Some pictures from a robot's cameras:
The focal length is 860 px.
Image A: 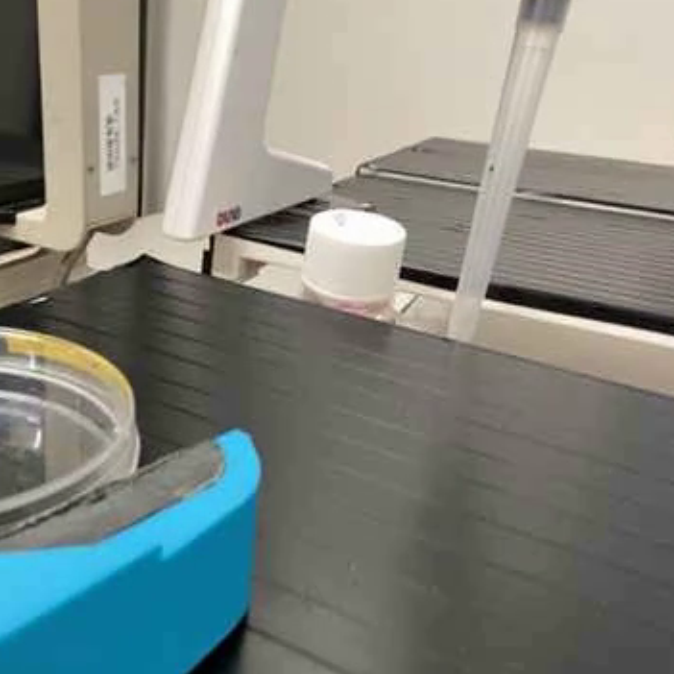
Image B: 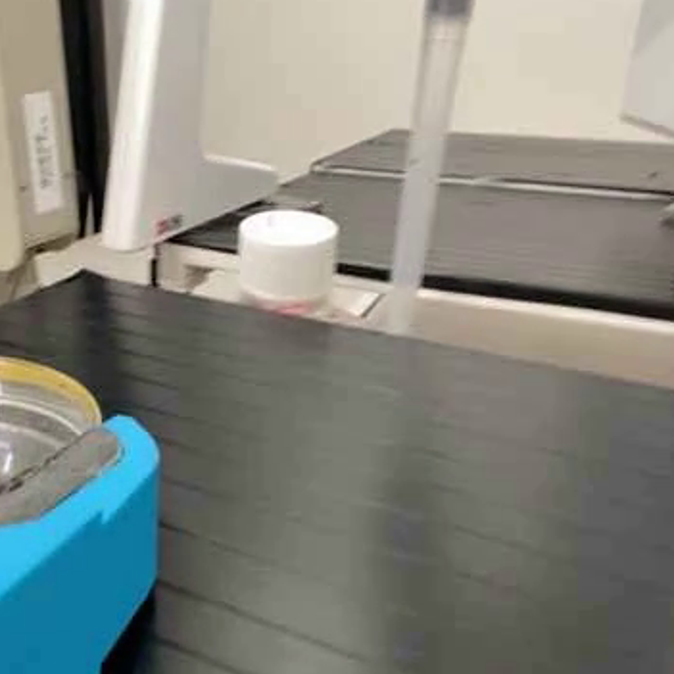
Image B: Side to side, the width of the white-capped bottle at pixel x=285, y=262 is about 1.6 in.
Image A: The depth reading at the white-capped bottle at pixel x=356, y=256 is 14.0 in.
